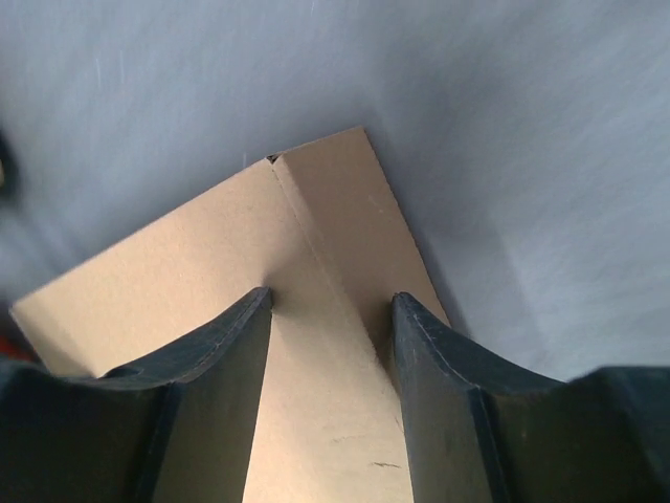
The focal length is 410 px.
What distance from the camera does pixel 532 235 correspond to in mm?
158

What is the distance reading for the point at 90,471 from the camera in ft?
0.158

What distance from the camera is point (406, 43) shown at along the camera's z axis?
0.152 metres

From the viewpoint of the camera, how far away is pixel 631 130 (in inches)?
5.18

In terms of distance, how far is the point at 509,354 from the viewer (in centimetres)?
18.1

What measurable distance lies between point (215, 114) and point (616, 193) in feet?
0.580

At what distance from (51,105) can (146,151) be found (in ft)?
0.273

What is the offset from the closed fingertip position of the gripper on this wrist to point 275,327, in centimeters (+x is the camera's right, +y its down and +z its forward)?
(-2.0, 1.1, 0.4)

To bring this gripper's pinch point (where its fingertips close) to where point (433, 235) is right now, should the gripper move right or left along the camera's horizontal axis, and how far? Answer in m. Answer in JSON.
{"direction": "right", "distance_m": 0.045}

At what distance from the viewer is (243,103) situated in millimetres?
195

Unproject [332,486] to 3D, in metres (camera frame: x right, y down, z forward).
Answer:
(-0.002, 0.102, 0.176)

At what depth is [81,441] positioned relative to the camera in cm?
4.6

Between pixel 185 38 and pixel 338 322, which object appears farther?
pixel 185 38

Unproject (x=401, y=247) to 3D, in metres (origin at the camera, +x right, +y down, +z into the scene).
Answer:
(0.027, -0.001, 0.171)

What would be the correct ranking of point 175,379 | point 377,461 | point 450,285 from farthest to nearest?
point 450,285, point 377,461, point 175,379

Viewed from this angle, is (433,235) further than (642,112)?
Yes

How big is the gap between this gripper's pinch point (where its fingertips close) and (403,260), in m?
0.039

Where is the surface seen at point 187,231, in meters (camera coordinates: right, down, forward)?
(-0.057, -0.008, 0.158)

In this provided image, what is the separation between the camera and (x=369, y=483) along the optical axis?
0.164 meters

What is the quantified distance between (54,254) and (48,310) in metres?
0.107

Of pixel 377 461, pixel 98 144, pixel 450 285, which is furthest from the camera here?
pixel 98 144

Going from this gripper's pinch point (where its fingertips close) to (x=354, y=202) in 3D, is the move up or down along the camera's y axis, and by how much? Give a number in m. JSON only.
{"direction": "up", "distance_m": 0.036}

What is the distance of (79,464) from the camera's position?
0.152 ft

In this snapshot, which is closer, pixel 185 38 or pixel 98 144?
pixel 185 38

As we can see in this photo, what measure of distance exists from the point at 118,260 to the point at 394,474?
15.0 centimetres

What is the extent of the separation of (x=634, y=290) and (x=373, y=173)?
4.22 inches

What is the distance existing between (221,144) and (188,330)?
0.310ft
